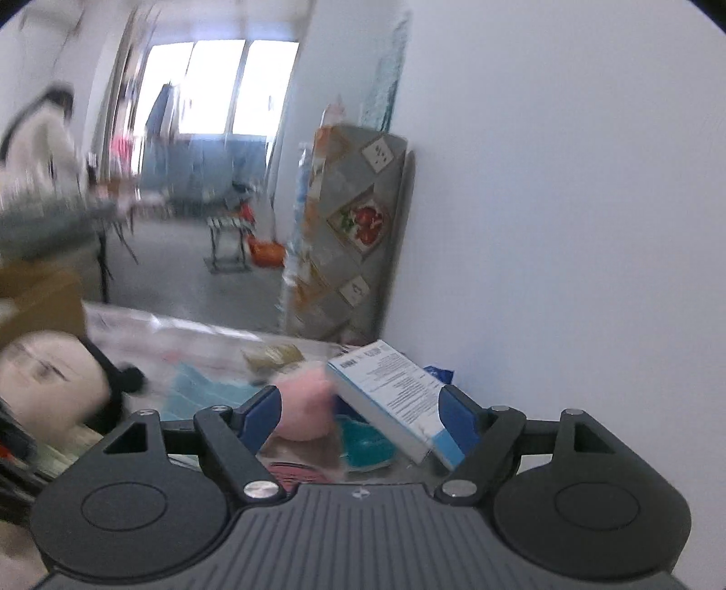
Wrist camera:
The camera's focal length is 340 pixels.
How far apart are pixel (x=204, y=182) and pixel (x=92, y=354) in real space, point to point? In centimetres, please. Answer in a sentence.
My estimate is 384.1 cm.
How far apart are pixel (x=424, y=439) and pixel (x=355, y=435) in real space, point to point? In centimetres, please. Answer in a sentence.
My estimate is 7.8 cm.
How far apart are pixel (x=145, y=61) and pixel (x=155, y=390) in real space, point to point? In centimetres, please. Answer in a sentence.
My estimate is 439.5 cm.
How far away does pixel (x=355, y=435) sit from the point where this was shot? In centimetres, please. Tell me briefly.
About 27.9 cm.
Report the depth value at pixel (x=145, y=61). In centimetres, please. Tell me briefly.
253.4 cm, roughly.
